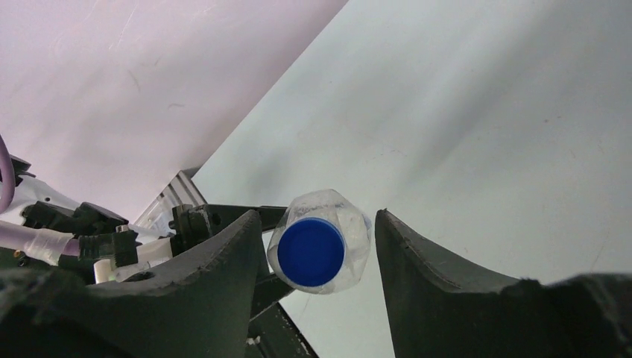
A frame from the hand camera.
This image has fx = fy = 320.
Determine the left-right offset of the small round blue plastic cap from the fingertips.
Left: 3 millimeters
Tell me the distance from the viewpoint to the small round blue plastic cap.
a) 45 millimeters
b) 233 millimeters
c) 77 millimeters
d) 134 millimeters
d
